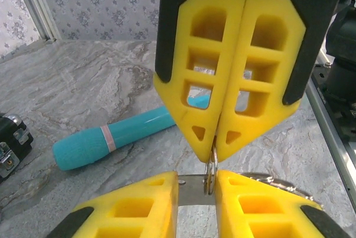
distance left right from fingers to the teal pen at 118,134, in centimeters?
10.2 centimeters to the left.

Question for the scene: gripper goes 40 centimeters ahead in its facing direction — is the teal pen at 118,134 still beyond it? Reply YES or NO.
NO

